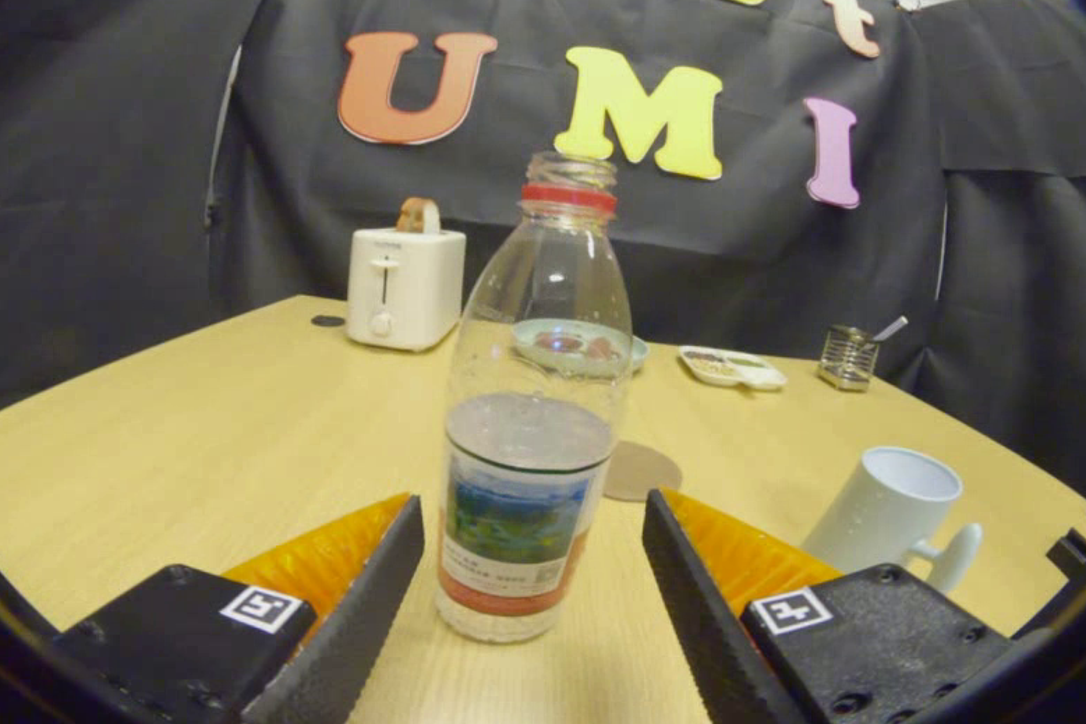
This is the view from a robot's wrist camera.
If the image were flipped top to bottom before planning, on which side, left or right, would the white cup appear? Right
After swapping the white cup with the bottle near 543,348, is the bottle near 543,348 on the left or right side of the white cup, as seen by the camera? Right
